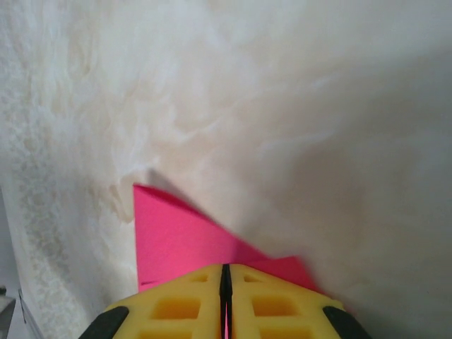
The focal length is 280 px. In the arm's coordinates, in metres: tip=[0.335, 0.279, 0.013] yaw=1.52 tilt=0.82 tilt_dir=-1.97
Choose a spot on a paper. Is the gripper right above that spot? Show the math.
Paper: at (179, 241)
Going straight down, the gripper lands at: (235, 273)
Gap right in the picture ≈ -0.025 m
Gap up in the picture ≈ 0.005 m
Picture right, in the arm's axes = (cos(yaw), sin(yaw)) = (cos(1.52), sin(1.52)) = (0.051, 0.999)
Picture up, in the arm's axes = (-sin(yaw), cos(yaw)) = (-0.999, 0.051)
Move = gap right * picture right + gap up * picture up = -0.025 * (0.051, 0.999) + 0.005 * (-0.999, 0.051) = (-0.006, -0.025) m
Target = tip + move = (0.335, 0.279) + (-0.006, -0.025) = (0.329, 0.254) m
Distance to move = sqrt((-0.006)^2 + (-0.025)^2) = 0.026 m
Lined up (within 0.02 m)? 0.026 >= 0.02, so no
